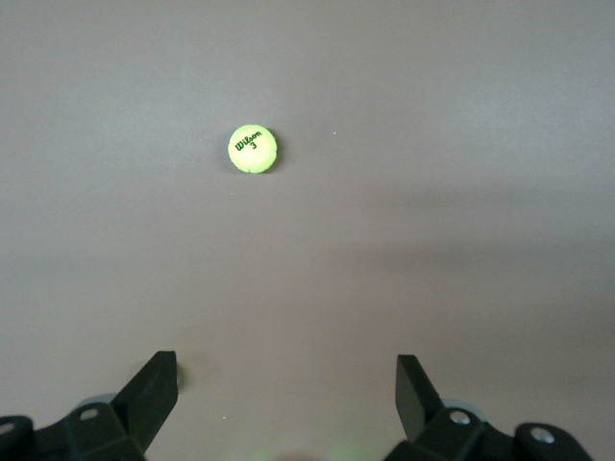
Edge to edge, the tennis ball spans 67 mm.
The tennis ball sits 508 mm from the camera.
